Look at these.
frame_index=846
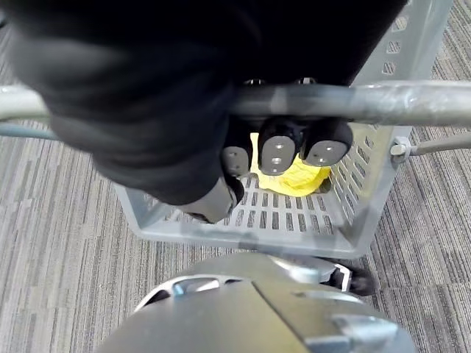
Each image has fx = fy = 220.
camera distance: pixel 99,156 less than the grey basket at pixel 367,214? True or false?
True
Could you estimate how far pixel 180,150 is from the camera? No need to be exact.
0.06 m
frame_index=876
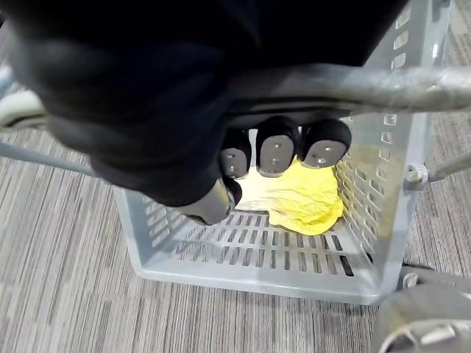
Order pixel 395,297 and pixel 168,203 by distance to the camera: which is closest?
Pixel 168,203
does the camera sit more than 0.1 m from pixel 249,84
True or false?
False
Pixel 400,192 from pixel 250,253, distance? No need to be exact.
0.18 m
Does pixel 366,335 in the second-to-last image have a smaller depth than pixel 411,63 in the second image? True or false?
True
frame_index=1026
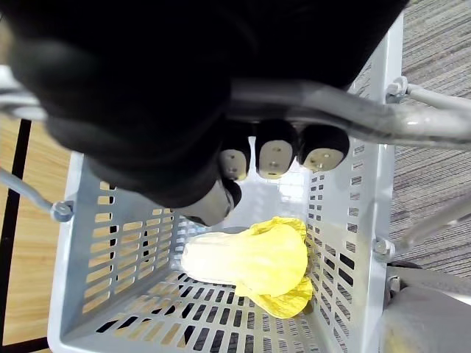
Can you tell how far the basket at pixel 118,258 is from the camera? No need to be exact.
0.26 m
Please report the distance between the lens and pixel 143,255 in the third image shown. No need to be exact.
0.30 m
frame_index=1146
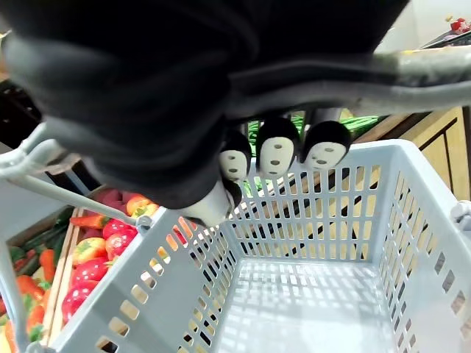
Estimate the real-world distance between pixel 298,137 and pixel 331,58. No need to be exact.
0.03 m
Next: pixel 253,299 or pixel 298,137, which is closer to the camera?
Pixel 298,137
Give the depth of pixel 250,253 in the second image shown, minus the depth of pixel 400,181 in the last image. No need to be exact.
0.08 m
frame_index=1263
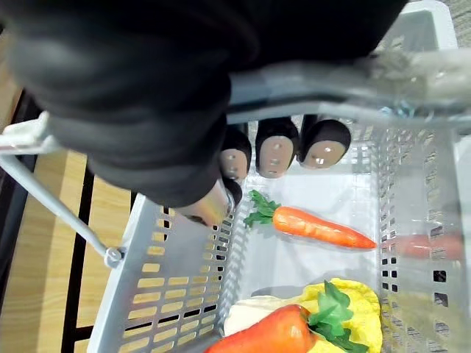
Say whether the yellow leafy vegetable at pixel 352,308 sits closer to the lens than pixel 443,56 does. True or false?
False
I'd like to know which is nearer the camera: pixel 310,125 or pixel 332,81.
Pixel 332,81
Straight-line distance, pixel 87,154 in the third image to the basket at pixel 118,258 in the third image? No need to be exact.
0.24 m
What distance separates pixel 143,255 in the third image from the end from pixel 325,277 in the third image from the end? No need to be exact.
0.23 m
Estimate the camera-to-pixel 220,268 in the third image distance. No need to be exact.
0.31 m
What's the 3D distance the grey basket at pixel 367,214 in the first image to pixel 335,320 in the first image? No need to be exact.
0.19 m
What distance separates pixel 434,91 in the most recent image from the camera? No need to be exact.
0.06 m
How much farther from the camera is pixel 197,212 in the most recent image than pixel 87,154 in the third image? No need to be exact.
0.03 m
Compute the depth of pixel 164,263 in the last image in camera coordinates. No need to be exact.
0.24 m
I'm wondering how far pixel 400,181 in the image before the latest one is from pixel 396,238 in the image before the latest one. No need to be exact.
0.06 m
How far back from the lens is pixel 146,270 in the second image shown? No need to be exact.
0.27 m
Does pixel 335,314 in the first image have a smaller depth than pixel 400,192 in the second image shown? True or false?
True
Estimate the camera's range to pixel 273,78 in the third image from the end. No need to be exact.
0.07 m
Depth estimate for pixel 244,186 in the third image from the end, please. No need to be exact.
0.36 m
